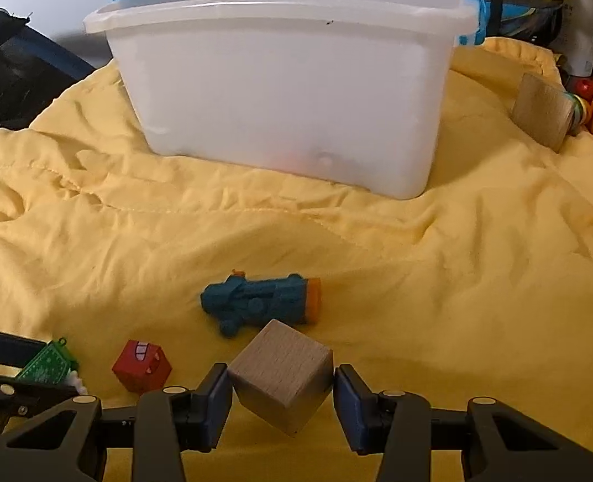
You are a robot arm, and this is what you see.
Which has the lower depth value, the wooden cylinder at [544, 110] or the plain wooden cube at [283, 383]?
plain wooden cube
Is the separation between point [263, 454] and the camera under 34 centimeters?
yep
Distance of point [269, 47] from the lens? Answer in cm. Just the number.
22.9
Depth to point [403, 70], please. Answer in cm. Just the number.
21.2
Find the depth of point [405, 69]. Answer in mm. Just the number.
211
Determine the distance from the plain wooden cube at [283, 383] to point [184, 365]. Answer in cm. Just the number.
9.3
